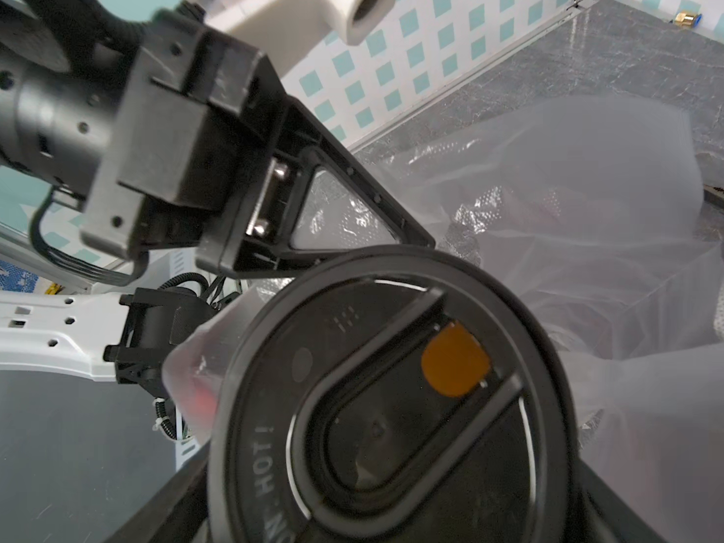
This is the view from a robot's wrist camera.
please estimate depth for the spot at 28,513
I need it in mm.
Answer: 450
Say whether the spot at 244,129 is located less than 50 millimetres from the camera that shot this. True or false?
Answer: False.
Is the spot at 11,344 nearer than 500 millimetres to the camera or not? True or false?
Answer: True.
what depth is the spot at 149,97 at
I need it in mm.
Answer: 91
From this vantage point, how far off is the spot at 29,345 (mm)?
Answer: 277
